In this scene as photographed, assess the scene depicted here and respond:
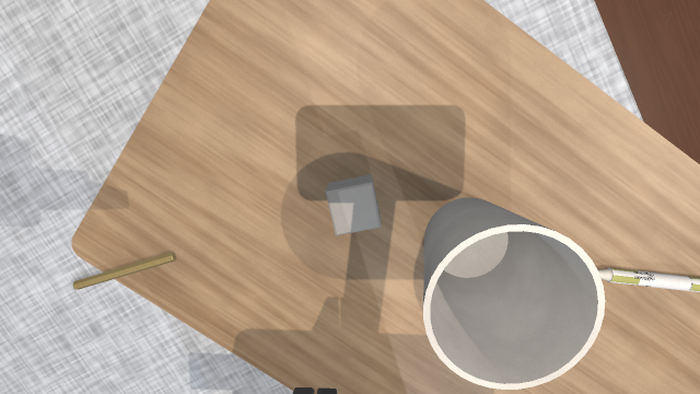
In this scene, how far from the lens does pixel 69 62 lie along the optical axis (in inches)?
11.61

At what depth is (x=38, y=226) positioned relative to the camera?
1.049ft

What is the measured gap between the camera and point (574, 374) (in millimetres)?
330

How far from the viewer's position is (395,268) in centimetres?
31.7

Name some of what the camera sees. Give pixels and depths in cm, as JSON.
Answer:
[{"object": "cube", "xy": [353, 205], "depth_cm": 28.0}, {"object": "pen", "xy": [651, 279], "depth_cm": 30.4}, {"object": "cup", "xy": [506, 296], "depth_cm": 28.2}]

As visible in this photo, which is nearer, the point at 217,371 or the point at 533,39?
the point at 533,39

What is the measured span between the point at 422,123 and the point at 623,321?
7.44 inches

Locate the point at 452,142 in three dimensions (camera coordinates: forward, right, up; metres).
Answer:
(0.297, 0.063, 0.033)

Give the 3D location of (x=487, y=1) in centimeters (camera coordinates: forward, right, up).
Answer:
(27.9, 7.9, 11.3)

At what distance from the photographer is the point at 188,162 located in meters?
0.306

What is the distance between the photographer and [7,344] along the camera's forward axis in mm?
341

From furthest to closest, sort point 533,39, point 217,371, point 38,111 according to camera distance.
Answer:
point 217,371 > point 38,111 > point 533,39

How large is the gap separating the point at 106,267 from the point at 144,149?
0.087 m

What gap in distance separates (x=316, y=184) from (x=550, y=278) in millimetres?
146

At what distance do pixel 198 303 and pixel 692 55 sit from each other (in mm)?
1250

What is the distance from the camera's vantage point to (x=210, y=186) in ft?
1.013

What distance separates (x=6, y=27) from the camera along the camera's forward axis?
0.956ft

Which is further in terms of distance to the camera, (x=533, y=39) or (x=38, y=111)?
(x=38, y=111)
